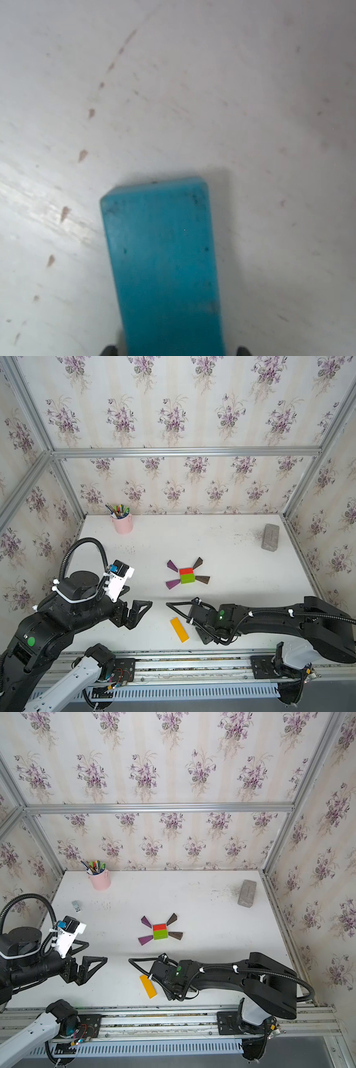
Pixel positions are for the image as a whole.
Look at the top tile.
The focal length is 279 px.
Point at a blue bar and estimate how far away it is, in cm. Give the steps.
Location: (167, 279)
Opposite edges: (122, 325), (220, 314)
Apparent span = sqrt((220 - 122)^2 + (325 - 314)^2) = 99 px
Physical span: about 2.8 cm
Depth = focal length * physical span / apparent span = 279 * 2.8 / 99 = 7.9 cm
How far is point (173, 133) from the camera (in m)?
0.084
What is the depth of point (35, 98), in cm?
8.1
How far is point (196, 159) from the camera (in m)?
0.085
